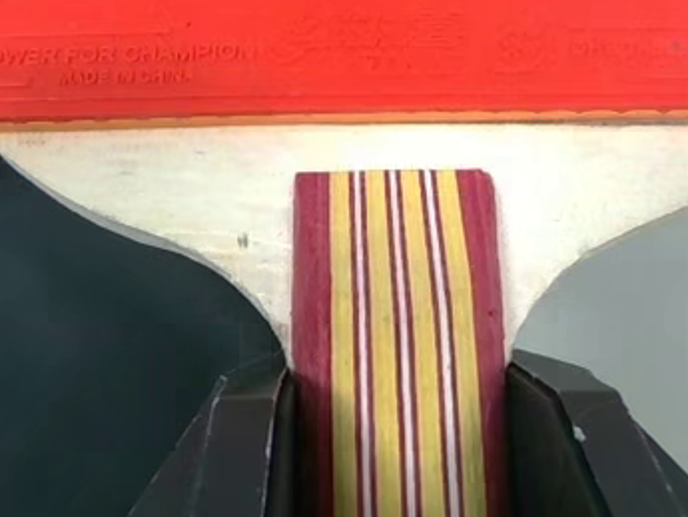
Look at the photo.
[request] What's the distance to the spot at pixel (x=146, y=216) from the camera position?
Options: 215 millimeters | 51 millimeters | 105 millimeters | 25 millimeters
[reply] 105 millimeters
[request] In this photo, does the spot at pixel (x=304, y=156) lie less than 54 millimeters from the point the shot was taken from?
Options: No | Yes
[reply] No
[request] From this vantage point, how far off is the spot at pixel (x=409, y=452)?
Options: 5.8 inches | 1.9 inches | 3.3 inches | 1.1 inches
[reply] 3.3 inches
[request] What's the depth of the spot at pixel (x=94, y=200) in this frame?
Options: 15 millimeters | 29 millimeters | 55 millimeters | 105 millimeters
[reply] 105 millimeters
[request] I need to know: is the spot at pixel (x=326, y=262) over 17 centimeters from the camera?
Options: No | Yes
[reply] No
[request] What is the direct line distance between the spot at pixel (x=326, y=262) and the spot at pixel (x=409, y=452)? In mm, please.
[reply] 26 millimeters
